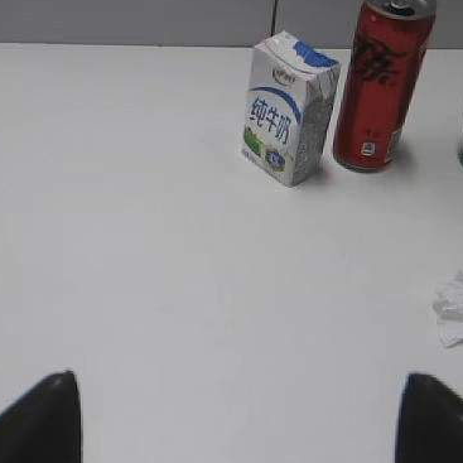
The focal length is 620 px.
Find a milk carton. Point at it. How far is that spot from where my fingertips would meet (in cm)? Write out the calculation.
Where the fingertips would meet: pixel (236, 416), depth ≈ 12.0 cm
Milk carton: pixel (293, 78), depth ≈ 44.8 cm
Ahead = object depth - fingertip depth = 44.8 - 12.0 = 32.8 cm
Right of the fingertips ≈ 4.7 cm
Down from the fingertips ≈ -15.8 cm
Total distance = sqrt(ahead^2 + right^2 + down^2) = sqrt(32.8^2 + 4.7^2 + (-15.8)^2) = 36.7 cm
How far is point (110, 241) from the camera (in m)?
0.463
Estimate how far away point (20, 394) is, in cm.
36.9
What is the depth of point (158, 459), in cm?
34.6
